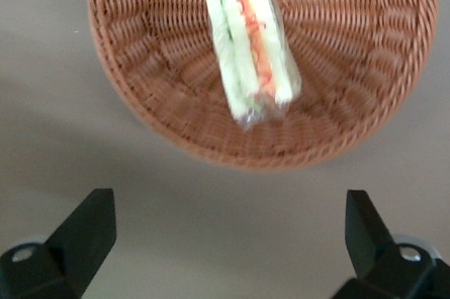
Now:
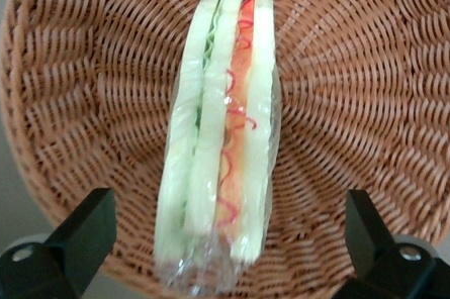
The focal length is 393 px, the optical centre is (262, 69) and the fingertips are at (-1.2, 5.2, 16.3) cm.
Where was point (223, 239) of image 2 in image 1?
[268, 93]
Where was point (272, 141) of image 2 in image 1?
[279, 32]
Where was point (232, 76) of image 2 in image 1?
[240, 2]
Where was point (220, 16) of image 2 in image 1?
out of view
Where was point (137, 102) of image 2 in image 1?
[192, 51]
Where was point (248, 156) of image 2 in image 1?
[266, 43]
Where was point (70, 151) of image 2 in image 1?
[163, 97]
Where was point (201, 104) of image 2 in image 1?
[228, 26]
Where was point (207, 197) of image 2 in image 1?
[250, 73]
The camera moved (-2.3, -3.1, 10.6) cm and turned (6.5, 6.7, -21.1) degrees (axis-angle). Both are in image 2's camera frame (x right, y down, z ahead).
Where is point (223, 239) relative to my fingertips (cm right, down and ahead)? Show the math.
Match in image 1: (268, 93)
Lens distortion: small
Without the rotation = (268, 93) rotated by (-6.5, -6.7, 21.1) degrees = (205, 130)
Parallax in y = 130 - 239 = -109 px
Pixels from centre = 130 - 69 = 61 px
Depth = (focal length × move down - pixels from centre × move ahead) / parallax = (393 × (-3.1) - 61 × 10.6) / (-109) = (-1218.3 - 646.6) / (-109) = -1864.9 / (-109) = 17.1 cm
Right of the camera = (x - centre x) × depth / focal length = (223 - 262) × 17.1 / 393 = -1.7 cm
Down from the camera = (y - centre y) × depth / focal length = (239 - 69) × 17.1 / 393 = 7.4 cm
Offset = (right, down, depth) - fingertips = (-1.7, 7.4, 17.1) - (-1.2, 5.2, 16.3) = (-0.5, 2.2, 0.8) cm
Would closing now pinch that exact spot? no
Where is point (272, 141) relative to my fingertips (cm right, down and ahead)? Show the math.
Match in image 1: (279, 32)
Lens distortion: small
Without the rotation = (279, 32) rotated by (-6.5, -6.7, 21.1) degrees = (238, 76)
Parallax in y = 76 - 141 = -65 px
Pixels from centre = 76 - 69 = 7 px
Depth = (focal length × move down - pixels from centre × move ahead) / parallax = (393 × (-3.1) - 7 × 10.6) / (-65) = (-1218.3 - 74.2) / (-65) = -1292.5 / (-65) = 19.9 cm
Right of the camera = (x - centre x) × depth / focal length = (272 - 262) × 19.9 / 393 = 0.5 cm
Down from the camera = (y - centre y) × depth / focal length = (141 - 69) × 19.9 / 393 = 3.6 cm
Offset = (right, down, depth) - fingertips = (0.5, 3.6, 19.9) - (-1.2, 5.2, 16.3) = (1.7, -1.6, 3.6) cm
Would closing now pinch that exact spot? no
